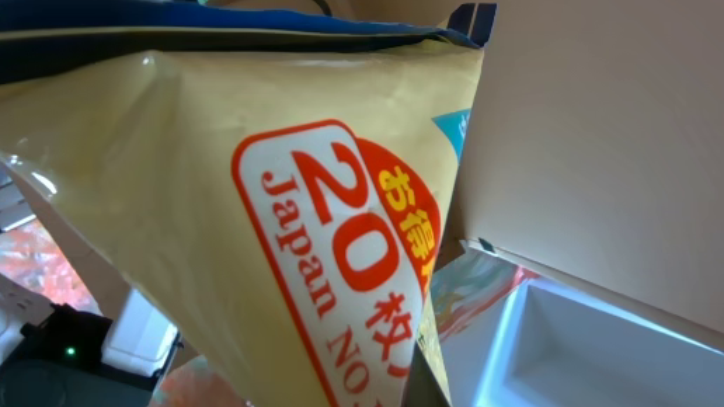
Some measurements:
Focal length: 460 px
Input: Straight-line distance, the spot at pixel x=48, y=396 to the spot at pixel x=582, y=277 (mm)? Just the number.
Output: 757
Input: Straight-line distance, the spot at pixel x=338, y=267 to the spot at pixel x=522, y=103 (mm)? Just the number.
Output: 697
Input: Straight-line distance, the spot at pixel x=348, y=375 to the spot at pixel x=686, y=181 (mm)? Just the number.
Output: 585
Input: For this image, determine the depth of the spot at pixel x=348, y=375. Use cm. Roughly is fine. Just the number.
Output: 7
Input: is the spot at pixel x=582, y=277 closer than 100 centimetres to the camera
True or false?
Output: true
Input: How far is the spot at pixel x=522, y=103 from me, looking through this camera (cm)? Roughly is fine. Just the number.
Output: 70
